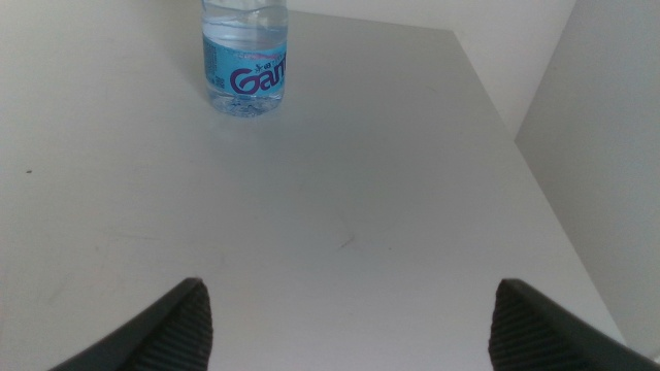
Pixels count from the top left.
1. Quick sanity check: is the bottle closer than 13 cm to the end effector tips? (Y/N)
N
